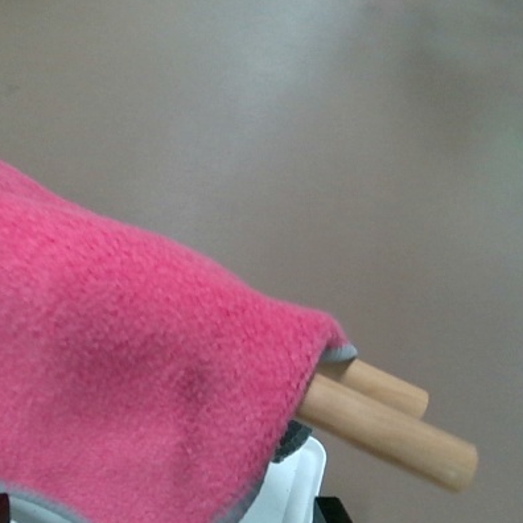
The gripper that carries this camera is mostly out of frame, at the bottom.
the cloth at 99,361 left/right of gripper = left
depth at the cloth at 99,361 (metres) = 0.14
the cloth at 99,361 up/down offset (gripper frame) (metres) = 0.05 up
